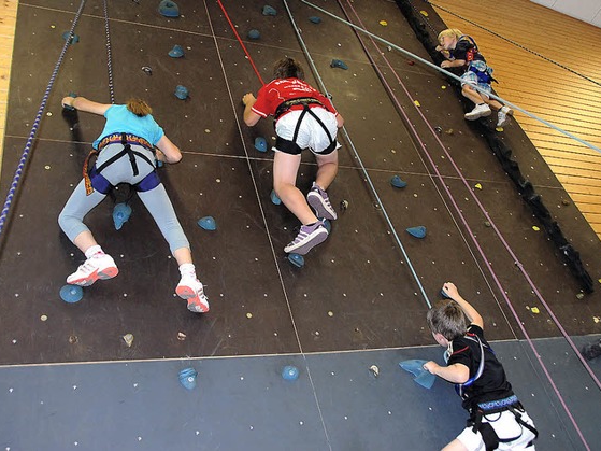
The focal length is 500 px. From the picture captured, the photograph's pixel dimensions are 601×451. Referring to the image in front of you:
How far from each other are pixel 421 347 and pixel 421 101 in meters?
2.40

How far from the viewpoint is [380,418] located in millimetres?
2189

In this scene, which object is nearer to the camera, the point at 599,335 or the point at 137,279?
the point at 137,279

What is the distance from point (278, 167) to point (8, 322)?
1.41 m

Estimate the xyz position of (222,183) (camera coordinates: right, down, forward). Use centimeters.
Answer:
(-43, -23, 279)

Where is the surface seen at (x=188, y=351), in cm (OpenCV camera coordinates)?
(-46, 52, 207)

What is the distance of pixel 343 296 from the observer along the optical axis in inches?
100

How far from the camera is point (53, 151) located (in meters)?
2.55

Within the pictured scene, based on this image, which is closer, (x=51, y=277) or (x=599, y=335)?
(x=51, y=277)

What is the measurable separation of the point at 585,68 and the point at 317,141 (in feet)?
17.7

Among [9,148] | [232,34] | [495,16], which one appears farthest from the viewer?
[495,16]

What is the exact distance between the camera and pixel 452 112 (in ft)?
14.1

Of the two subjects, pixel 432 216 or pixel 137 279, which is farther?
pixel 432 216

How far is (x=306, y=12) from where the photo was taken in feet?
14.7

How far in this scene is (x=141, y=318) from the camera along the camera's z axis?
2.11 metres

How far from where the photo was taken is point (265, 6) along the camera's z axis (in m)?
4.25

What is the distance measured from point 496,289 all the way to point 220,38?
261 cm

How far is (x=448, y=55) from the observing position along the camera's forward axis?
4.61 m

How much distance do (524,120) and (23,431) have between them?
178 inches

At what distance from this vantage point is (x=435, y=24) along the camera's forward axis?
5.33 m

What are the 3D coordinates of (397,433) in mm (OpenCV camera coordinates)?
(420, 901, 2183)

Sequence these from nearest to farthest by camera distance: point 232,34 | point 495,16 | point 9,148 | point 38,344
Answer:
point 38,344
point 9,148
point 232,34
point 495,16

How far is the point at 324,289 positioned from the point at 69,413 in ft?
4.10
